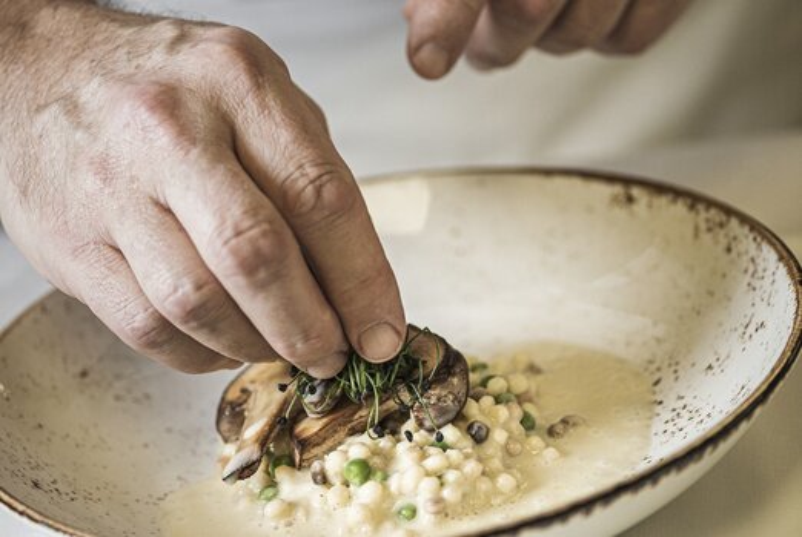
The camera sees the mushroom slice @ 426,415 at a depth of 0.453 meters.
